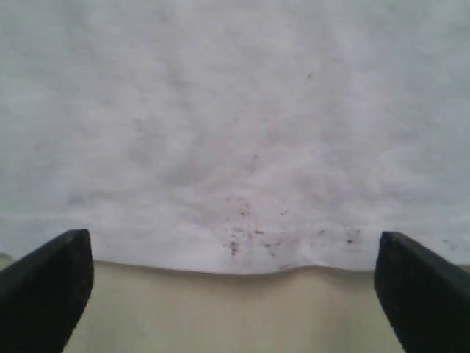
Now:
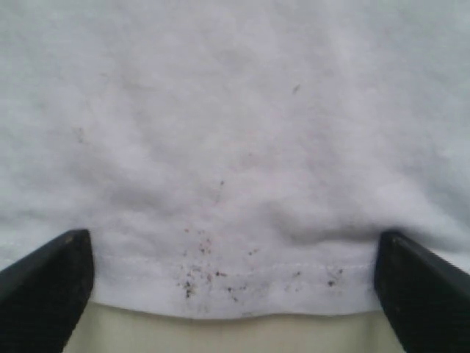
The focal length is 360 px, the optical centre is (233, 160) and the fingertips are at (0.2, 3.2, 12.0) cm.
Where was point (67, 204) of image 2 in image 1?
[130, 184]
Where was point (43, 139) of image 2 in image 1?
[109, 130]
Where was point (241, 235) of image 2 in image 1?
[273, 198]
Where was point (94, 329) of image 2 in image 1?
[153, 293]
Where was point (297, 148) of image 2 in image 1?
[312, 124]
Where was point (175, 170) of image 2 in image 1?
[216, 149]
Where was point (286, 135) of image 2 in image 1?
[304, 113]
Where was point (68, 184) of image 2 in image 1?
[130, 167]
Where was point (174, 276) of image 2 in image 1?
[220, 238]
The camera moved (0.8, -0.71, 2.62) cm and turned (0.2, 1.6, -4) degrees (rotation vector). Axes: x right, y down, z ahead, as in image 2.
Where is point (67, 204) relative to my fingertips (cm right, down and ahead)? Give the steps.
In image 1: (130, 184)
Lens distortion: small
With the camera's turn undone = (130, 184) rotated by (-0.2, -1.6, 4) degrees = (118, 178)
Shift in x = 118 − 67 = 51 px
Pixels from centre = 118 − 233 = -115 px
Depth = (focal length × move right − pixels from centre × move ahead) ÷ shift = (360 × 0.8 − (-115) × 2.62) ÷ 51 = (288 − (-301.3)) ÷ 51 = 589.3 ÷ 51 = 11.6 cm
Right of the camera = (x − centre x) × depth ÷ focal length = (67 − 233) × 11.6 ÷ 360 = -5.3 cm
Down from the camera = (y − centre y) × depth ÷ focal length = (204 − 160) × 11.6 ÷ 360 = 1.4 cm
From the fingertips = (right, down, depth) − fingertips = (-5.3, 1.4, 11.6) − (0.2, 3.2, 12.0) = (-5.5, -1.8, -0.4) cm
Between the fingers? no
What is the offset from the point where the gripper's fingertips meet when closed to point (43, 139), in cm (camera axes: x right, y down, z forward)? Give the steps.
In image 1: (109, 130)
Lens distortion: small
With the camera's turn undone = (109, 130) rotated by (-0.2, -1.6, 4) degrees = (100, 122)
Shift in x = 100 − 43 = 57 px
Pixels from centre = 100 − 233 = -133 px
Depth = (focal length × move right − pixels from centre × move ahead) ÷ shift = (360 × 0.8 − (-133) × 2.62) ÷ 57 = (288 − (-348.46)) ÷ 57 = 636.46 ÷ 57 = 11.2 cm
Right of the camera = (x − centre x) × depth ÷ focal length = (43 − 233) × 11.2 ÷ 360 = -5.9 cm
Down from the camera = (y − centre y) × depth ÷ focal length = (139 − 160) × 11.2 ÷ 360 = -0.7 cm
From the fingertips = (right, down, depth) − fingertips = (-5.9, -0.7, 11.2) − (0.2, 3.2, 12.0) = (-6.1, -3.9, -0.8) cm
Between the fingers? no
